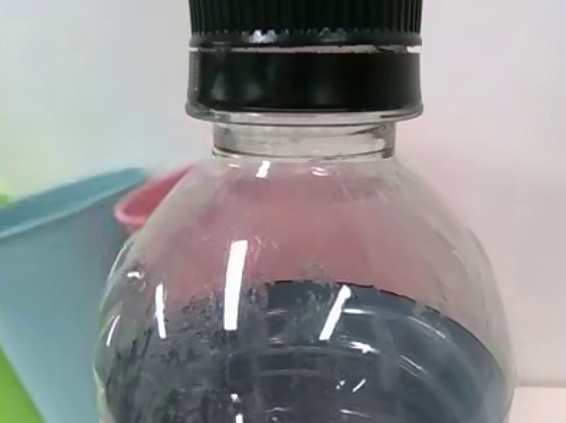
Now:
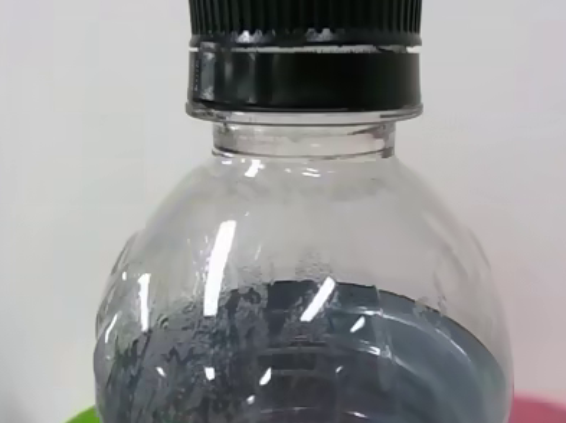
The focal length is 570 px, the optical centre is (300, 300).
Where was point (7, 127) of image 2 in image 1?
out of view
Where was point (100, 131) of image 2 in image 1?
out of view
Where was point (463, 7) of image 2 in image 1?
out of view
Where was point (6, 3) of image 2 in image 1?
out of view
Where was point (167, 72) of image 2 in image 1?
out of view
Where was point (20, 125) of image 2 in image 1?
out of view
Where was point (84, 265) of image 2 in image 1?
out of view
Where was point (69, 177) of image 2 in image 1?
out of view
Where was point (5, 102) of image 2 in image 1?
out of view
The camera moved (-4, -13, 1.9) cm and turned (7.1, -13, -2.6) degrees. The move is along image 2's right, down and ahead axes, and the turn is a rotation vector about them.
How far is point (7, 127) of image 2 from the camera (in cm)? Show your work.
Same point in image 1: out of view, so can't triangulate
Depth ≈ 65.6 cm
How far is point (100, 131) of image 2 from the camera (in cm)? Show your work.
Same point in image 1: out of view, so can't triangulate
Depth ≈ 55.8 cm
